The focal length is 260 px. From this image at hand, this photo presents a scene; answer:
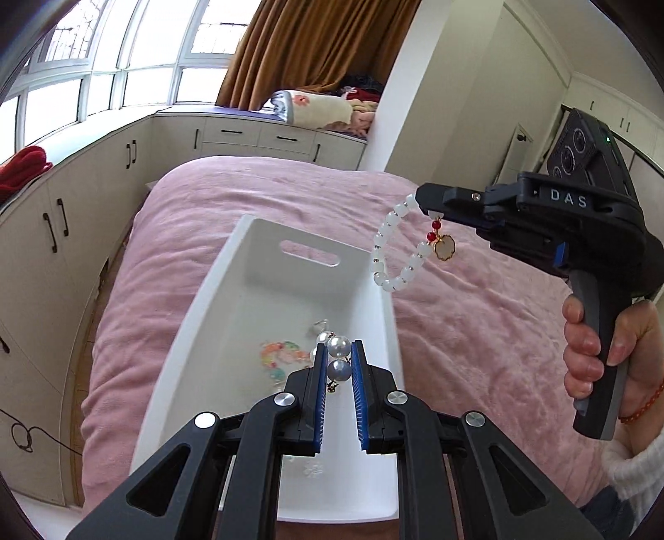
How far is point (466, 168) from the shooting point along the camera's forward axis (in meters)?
1.675

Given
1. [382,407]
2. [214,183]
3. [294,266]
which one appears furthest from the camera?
[214,183]

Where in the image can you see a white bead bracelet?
[390,258]

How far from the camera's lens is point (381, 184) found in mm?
765

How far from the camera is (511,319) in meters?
0.466

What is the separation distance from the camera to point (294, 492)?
180mm

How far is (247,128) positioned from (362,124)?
77.6cm

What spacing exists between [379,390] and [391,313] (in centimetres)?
17.5

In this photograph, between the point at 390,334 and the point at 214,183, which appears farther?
the point at 214,183

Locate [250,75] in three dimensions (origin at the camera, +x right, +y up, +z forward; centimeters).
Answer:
(-59.9, 150.1, 127.3)

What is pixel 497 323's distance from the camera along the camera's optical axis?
1.519 ft

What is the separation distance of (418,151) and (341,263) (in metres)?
1.417

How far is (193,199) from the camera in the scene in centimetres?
44.2

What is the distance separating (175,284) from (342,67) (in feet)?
6.543

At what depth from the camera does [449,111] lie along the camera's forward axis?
119.9cm

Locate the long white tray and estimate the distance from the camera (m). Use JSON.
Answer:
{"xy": [199, 332], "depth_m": 0.171}

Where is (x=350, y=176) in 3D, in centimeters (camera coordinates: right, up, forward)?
(5.0, 34.9, 75.4)

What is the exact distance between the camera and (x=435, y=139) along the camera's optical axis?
1339 millimetres

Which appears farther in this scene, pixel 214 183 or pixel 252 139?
pixel 252 139
